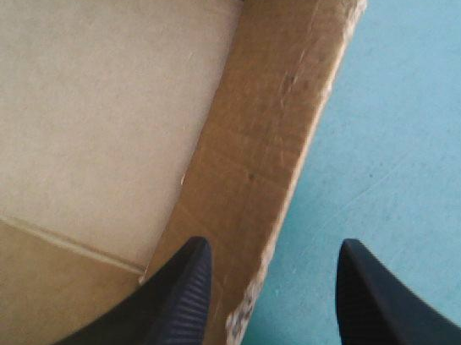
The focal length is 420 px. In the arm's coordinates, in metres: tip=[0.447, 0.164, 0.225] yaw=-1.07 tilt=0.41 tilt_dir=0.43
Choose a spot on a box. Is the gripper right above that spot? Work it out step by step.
Box: pixel (127, 160)
Where the gripper would land: (271, 252)
Gap right in the picture ~ -0.085 m
Gap up in the picture ~ 0.035 m
Picture right, in the arm's axes = (cos(yaw), sin(yaw)) = (cos(-1.07), sin(-1.07)) = (0.480, -0.877)
Picture up, in the arm's axes = (-sin(yaw), cos(yaw)) = (0.877, 0.480)
Move = gap right * picture right + gap up * picture up = -0.085 * (0.480, -0.877) + 0.035 * (0.877, 0.480) = (-0.010, 0.091) m
New position = tip + move = (0.447, 0.164) + (-0.010, 0.091) = (0.437, 0.255) m
Length of the move = sqrt((-0.010)**2 + 0.091**2) = 0.092 m
Lined up (within 0.02 m)? 0.092 >= 0.02, so no
